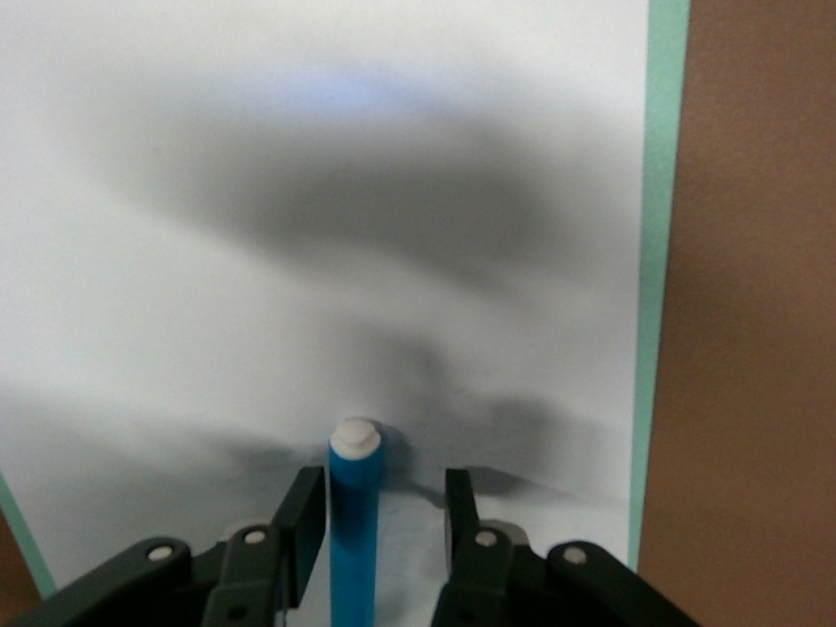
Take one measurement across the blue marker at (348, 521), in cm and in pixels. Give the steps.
Physical size ≈ 1.5 cm
Opposite edges: (331, 521), (378, 521)
Size in pixels = 378 - 331 = 47 px
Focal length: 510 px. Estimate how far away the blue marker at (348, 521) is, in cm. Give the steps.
Distance from the camera = focal length * physical size / size in pixels = 510 * 1.5 / 47 = 16.3 cm
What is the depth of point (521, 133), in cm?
12.7
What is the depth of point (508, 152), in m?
0.13
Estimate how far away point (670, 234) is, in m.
0.14
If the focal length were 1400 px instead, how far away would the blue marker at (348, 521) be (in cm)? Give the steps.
Distance from the camera = focal length * physical size / size in pixels = 1400 * 1.5 / 47 = 44.7 cm
